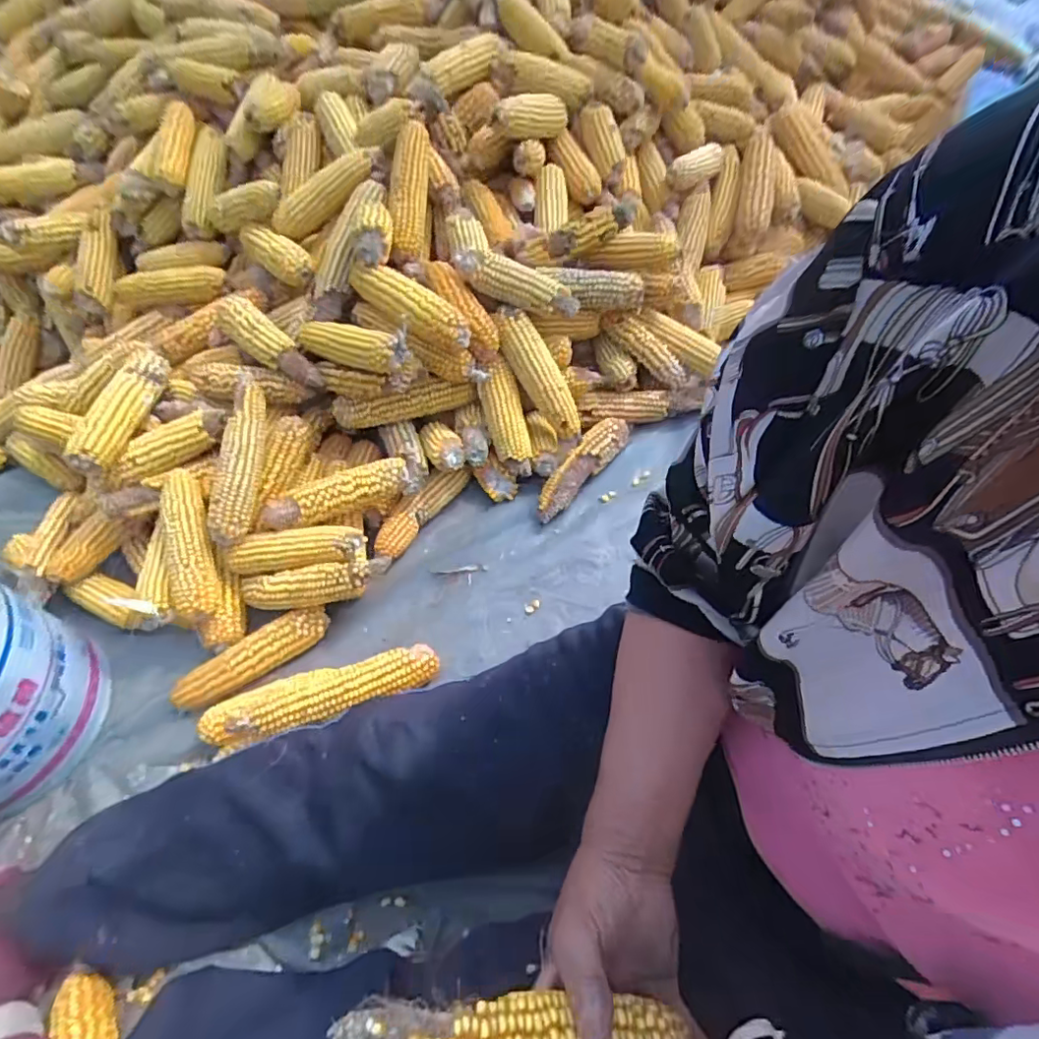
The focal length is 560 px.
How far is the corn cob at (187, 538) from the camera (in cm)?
67.6
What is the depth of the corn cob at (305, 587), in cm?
66.9
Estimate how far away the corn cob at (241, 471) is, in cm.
68.5
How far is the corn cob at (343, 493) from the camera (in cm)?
68.1
